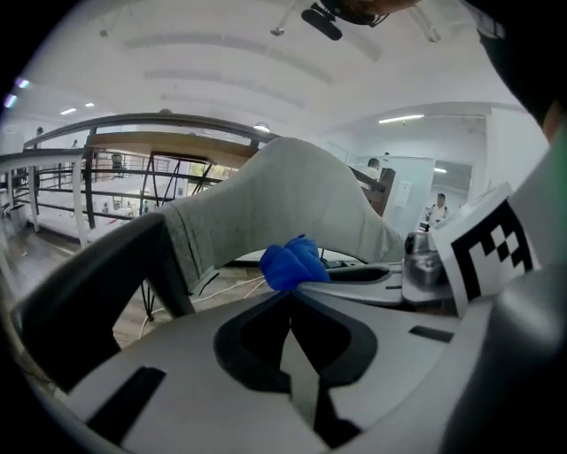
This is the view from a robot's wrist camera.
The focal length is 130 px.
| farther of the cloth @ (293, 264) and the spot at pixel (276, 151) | The spot at pixel (276, 151) |
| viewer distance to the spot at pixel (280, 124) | 4244 mm |
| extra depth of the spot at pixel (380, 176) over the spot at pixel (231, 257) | 1282 mm |
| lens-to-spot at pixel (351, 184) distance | 342 mm |
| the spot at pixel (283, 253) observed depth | 161 mm |
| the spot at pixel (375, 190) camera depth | 1479 mm |
